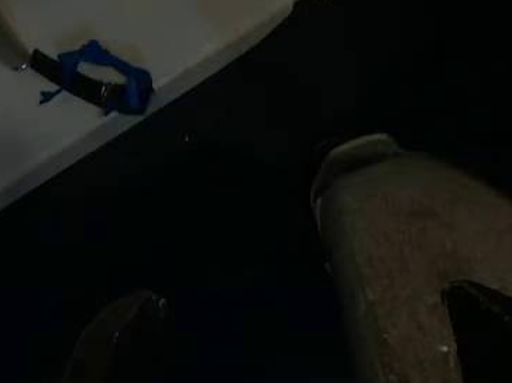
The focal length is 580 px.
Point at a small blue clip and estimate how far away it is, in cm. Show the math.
Location: (95, 80)
Opposite edges: (24, 64), (152, 86)
Apparent span = √((152 - 24)² + (86 - 64)²) = 130 px
Physical span ≈ 8.8 cm
Distance = focal length · physical span / apparent span = 580 · 8.8 / 130 = 39.3 cm
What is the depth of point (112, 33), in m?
0.402
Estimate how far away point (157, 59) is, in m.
0.411
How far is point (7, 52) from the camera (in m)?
0.394
